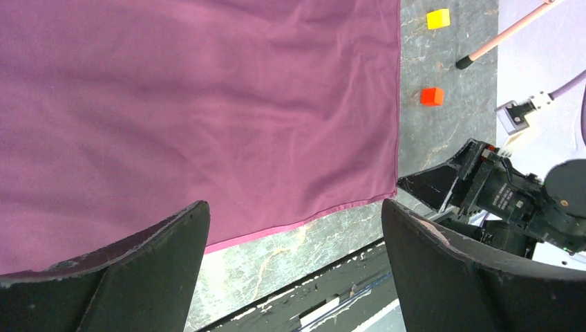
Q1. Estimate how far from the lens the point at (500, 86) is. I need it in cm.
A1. About 71.2 cm.

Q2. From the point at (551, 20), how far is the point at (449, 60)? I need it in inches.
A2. About 11.1 in.

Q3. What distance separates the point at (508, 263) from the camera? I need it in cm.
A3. About 7.0 cm.

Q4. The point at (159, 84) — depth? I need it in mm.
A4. About 265 mm.

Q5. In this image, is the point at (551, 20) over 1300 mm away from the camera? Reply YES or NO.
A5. NO.

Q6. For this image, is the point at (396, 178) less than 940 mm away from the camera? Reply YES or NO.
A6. YES.

